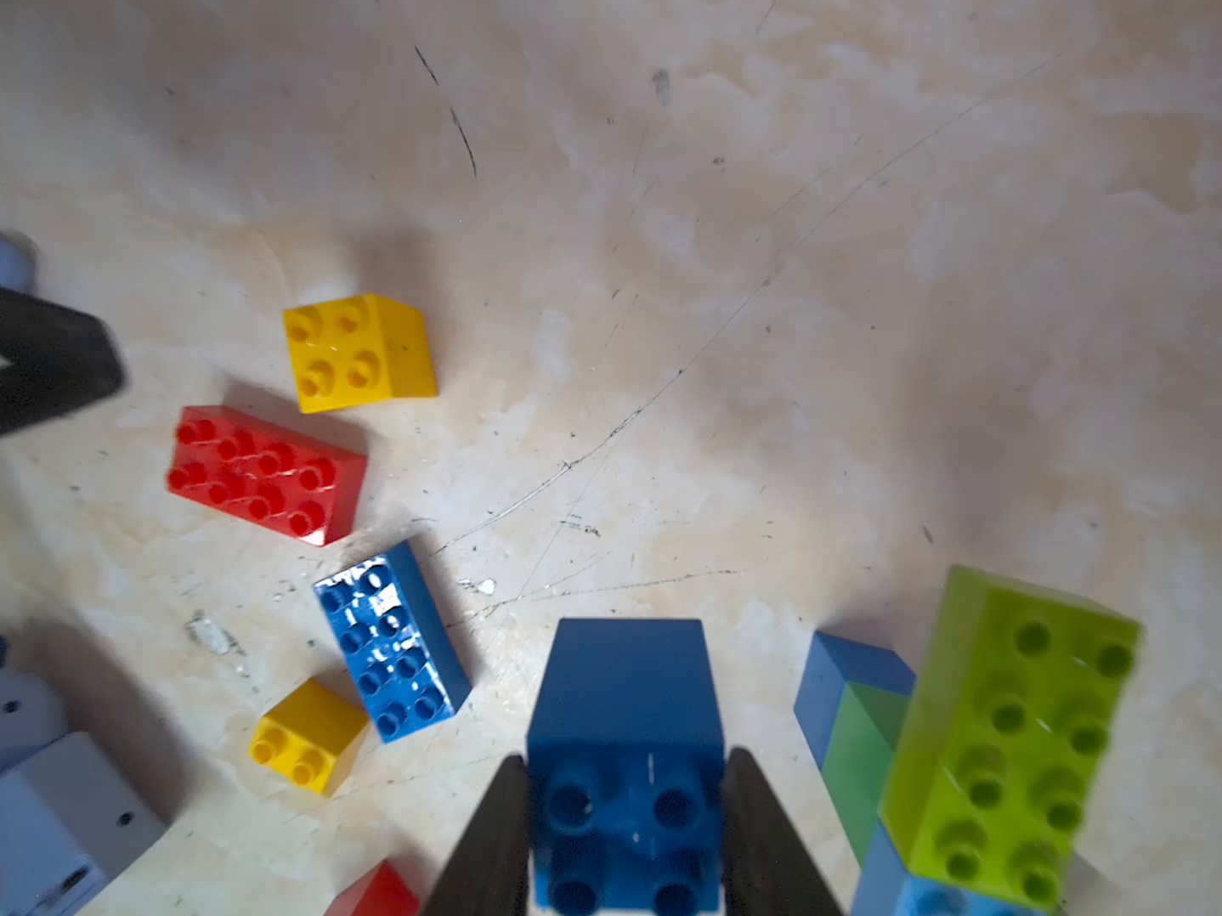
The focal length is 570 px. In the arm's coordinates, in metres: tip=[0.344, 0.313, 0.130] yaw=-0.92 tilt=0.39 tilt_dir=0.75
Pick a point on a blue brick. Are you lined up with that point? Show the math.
Blue brick: pixel (627, 765)
Where the gripper would land: (614, 796)
Offset right in the image ≈ 0.002 m
Offset up in the image ≈ 0.008 m
Image right, in the arm's axes = (cos(yaw), sin(yaw)) = (cos(-0.92), sin(-0.92)) = (0.606, -0.796)
Image up, in the arm's axes = (-sin(yaw), cos(yaw)) = (0.796, 0.606)
Move = offset right * image right + offset up * image up = 0.002 * (0.606, -0.796) + 0.008 * (0.796, 0.606) = (0.008, 0.003) m
Target = tip + move = (0.344, 0.313) + (0.008, 0.003) = (0.352, 0.316) m
Length of the move = sqrt(0.008^2 + 0.003^2) = 0.009 m
Lined up (within 0.02 m)? 0.009 < 0.02, so yes
